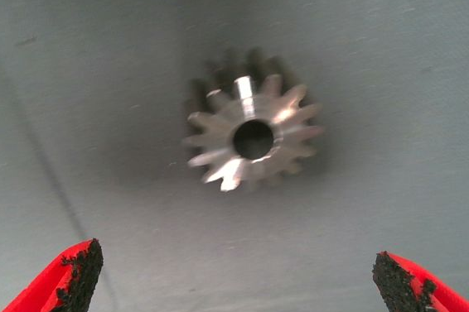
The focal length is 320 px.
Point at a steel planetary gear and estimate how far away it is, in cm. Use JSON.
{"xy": [250, 141], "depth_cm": 10.0}
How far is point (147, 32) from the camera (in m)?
0.10
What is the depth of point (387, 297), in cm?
9.2
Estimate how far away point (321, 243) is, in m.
0.17
